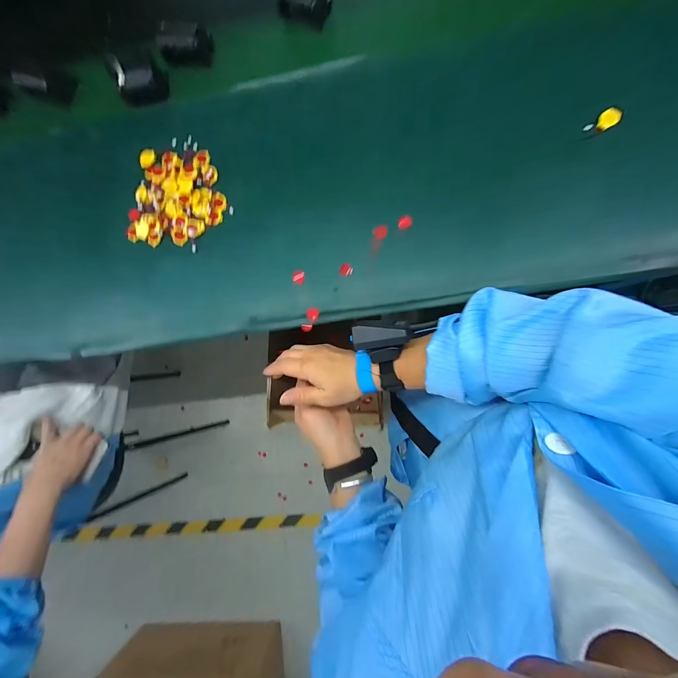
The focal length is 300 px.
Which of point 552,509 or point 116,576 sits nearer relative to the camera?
point 552,509

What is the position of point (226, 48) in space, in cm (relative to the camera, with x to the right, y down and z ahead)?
(-17.4, -44.8, 45.8)

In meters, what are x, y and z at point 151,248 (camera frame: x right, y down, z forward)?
(-0.273, -0.132, 0.433)

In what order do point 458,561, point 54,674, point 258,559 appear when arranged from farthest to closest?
1. point 54,674
2. point 258,559
3. point 458,561

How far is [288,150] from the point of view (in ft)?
1.380

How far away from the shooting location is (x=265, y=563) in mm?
1084

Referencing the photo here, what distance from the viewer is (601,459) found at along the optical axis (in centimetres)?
18.8

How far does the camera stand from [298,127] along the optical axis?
41.7cm

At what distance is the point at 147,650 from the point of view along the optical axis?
1.129m

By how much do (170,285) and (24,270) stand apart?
0.725ft

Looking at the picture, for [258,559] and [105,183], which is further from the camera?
[258,559]

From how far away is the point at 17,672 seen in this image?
16.03 inches

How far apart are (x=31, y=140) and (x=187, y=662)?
5.823 ft

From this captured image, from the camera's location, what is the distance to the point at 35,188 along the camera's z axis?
454 mm

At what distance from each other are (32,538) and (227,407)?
27.47 inches

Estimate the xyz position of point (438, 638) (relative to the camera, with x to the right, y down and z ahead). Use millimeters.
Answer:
(64, 192, 191)

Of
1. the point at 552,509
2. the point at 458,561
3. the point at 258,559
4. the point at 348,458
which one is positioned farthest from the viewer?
the point at 258,559

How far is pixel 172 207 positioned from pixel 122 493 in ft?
3.602

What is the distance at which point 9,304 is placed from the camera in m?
0.446

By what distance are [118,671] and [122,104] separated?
1.727 m

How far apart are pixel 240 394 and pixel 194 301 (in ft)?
2.585

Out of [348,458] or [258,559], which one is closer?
[348,458]

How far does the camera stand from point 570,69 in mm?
358
